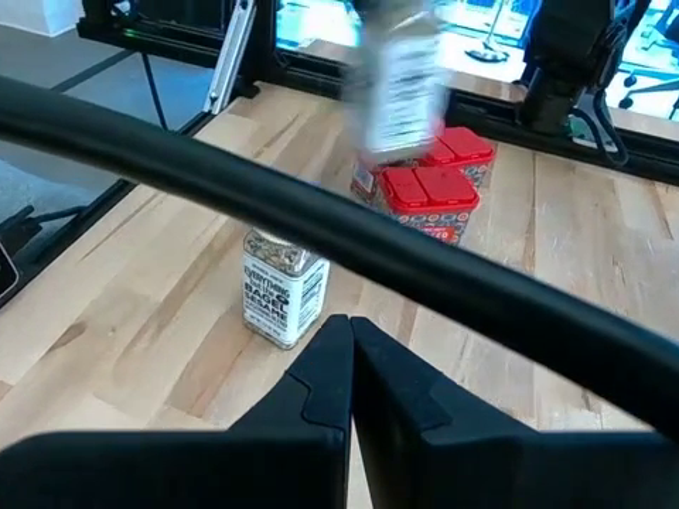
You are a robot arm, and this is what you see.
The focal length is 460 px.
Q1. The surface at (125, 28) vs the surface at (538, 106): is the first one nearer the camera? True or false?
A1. false

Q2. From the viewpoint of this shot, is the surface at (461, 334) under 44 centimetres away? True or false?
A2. true

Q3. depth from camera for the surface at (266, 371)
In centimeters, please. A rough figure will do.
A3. ~30 centimetres

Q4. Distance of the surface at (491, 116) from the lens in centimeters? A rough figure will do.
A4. ~58 centimetres

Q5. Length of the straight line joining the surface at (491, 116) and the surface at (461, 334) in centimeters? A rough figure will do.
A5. ~34 centimetres

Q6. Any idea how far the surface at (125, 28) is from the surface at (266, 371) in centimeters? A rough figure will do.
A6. ~62 centimetres

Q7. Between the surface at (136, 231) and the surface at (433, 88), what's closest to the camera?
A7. the surface at (433, 88)

